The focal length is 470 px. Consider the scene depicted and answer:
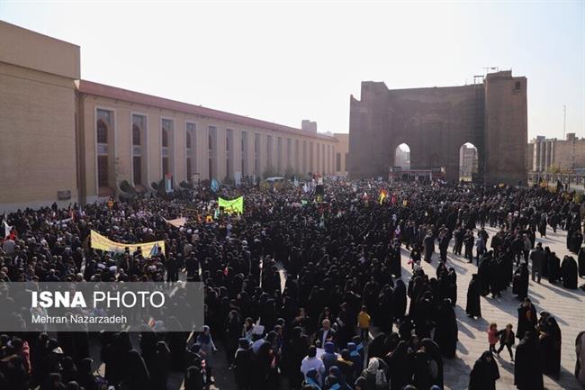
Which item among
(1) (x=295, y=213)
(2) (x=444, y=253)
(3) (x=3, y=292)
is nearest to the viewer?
(3) (x=3, y=292)

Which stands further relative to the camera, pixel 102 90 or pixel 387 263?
pixel 102 90

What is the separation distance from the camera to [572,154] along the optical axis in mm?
67438

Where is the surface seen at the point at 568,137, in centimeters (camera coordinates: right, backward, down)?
(4428, -7594, -925)

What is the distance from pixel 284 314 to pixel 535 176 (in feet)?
209

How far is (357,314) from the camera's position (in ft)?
28.3

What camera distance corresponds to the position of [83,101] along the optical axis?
27.6 metres

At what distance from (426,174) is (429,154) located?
8542 millimetres

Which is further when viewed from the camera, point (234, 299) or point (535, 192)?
point (535, 192)

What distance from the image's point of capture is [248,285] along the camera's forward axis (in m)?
9.17

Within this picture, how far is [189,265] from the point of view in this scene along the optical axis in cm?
1170

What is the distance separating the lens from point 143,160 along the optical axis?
32719 mm

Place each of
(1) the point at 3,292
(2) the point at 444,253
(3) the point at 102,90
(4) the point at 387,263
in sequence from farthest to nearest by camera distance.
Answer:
1. (3) the point at 102,90
2. (2) the point at 444,253
3. (4) the point at 387,263
4. (1) the point at 3,292

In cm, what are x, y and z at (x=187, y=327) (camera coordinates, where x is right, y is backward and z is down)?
(-174, -786, 220)

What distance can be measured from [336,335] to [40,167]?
71.6 feet

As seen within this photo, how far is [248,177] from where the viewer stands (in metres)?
42.4

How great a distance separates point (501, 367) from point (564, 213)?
16.9m

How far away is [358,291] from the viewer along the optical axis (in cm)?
930

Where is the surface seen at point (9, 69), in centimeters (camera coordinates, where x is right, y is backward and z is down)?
(-1340, -2239, -592)

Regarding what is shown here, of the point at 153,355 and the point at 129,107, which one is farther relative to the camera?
the point at 129,107

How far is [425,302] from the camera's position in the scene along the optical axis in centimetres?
828

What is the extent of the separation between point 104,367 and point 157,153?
28122mm

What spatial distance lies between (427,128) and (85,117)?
35623mm
